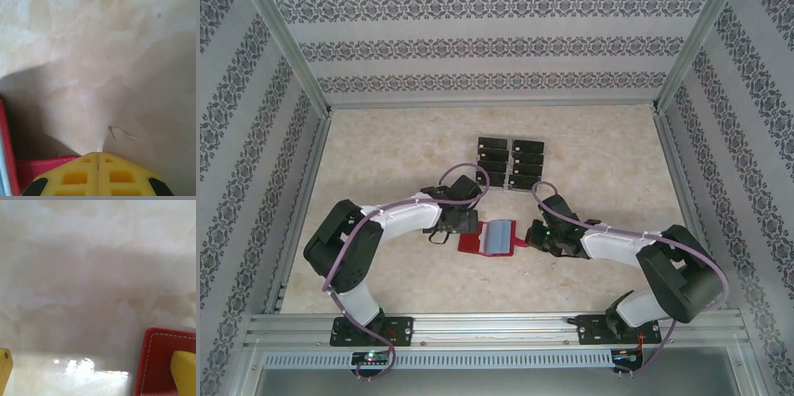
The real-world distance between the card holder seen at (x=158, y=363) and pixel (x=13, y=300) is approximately 9.9 centimetres.
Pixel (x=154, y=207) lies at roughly 9.4 centimetres from the camera.
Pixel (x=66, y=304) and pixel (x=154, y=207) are 7.7 centimetres apart.
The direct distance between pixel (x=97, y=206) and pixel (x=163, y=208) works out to 3.8 centimetres.
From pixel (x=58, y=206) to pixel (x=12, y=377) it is 11.4 centimetres.
